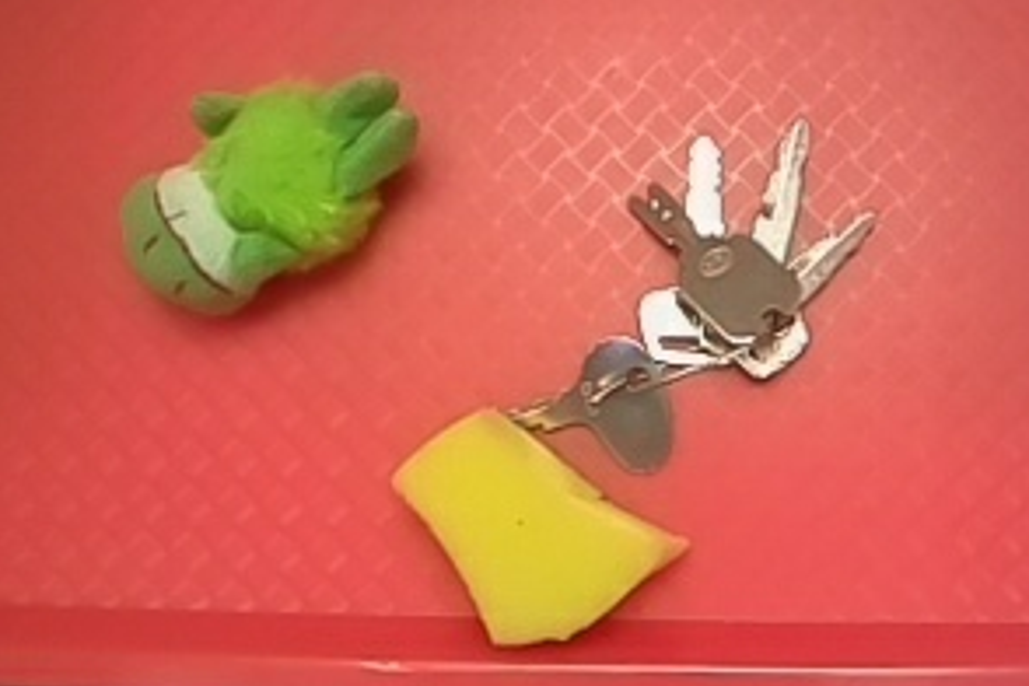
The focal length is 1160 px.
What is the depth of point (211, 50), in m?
0.296
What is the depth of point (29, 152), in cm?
29.6
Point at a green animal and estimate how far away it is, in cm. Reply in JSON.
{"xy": [274, 201], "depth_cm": 26.3}
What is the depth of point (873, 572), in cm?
28.2
